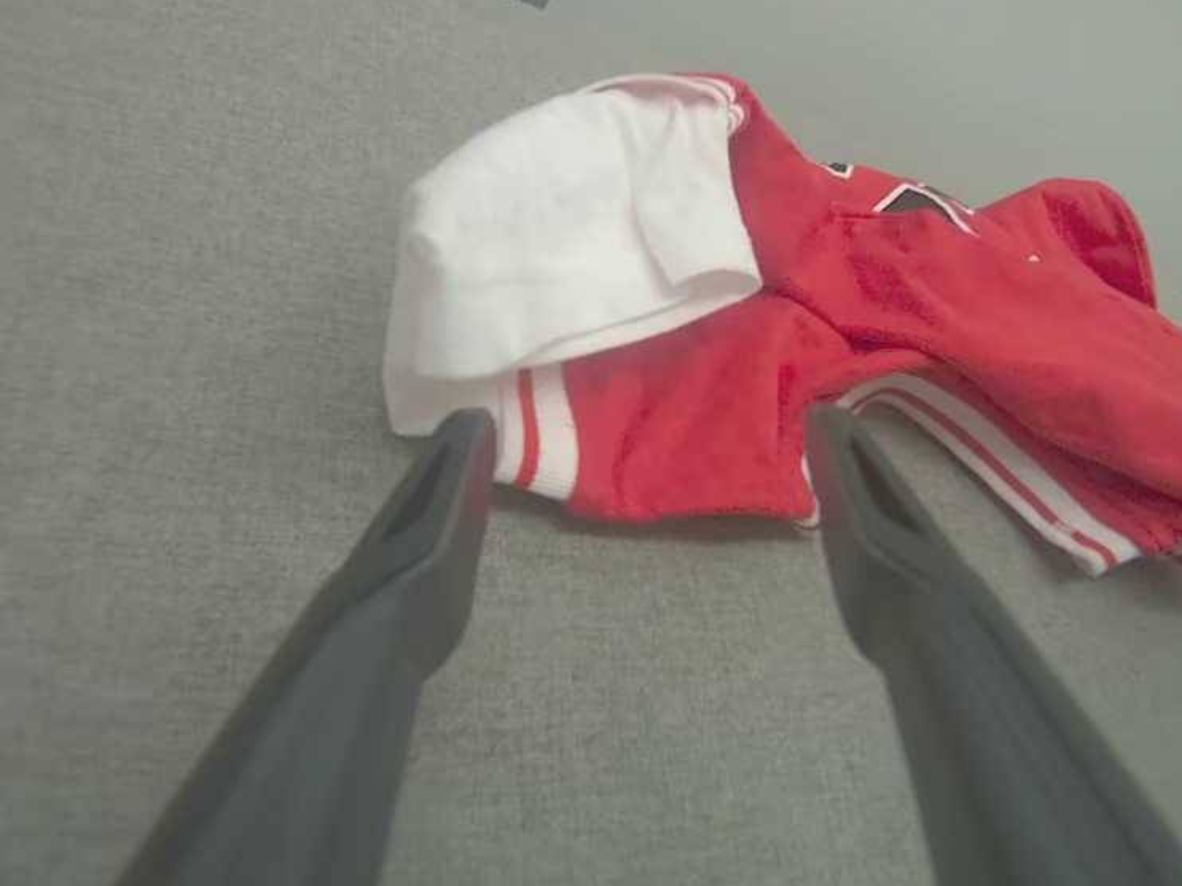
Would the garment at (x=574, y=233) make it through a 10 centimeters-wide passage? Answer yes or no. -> Yes.
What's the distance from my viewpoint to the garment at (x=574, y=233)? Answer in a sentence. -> The garment at (x=574, y=233) has a depth from the camera of 17.3 centimeters.
